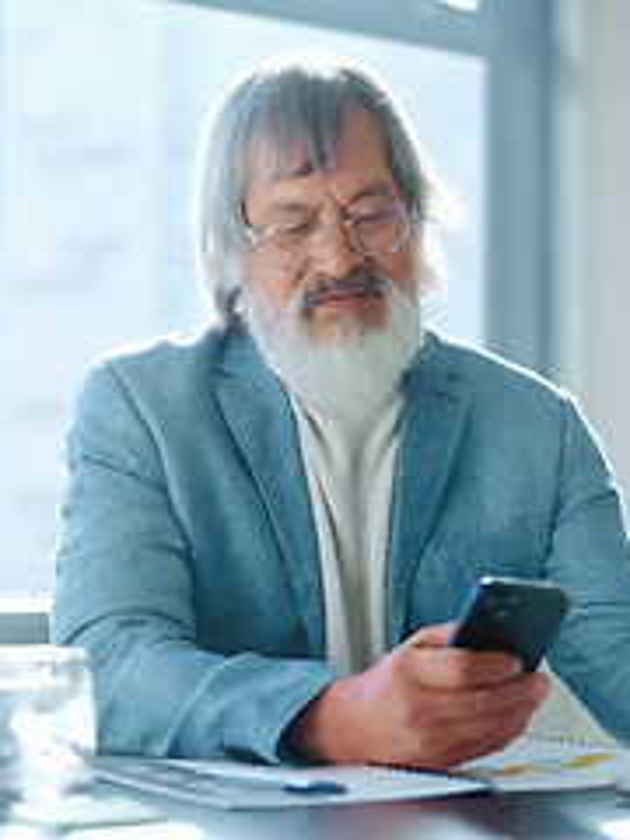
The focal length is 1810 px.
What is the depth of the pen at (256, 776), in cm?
140.9
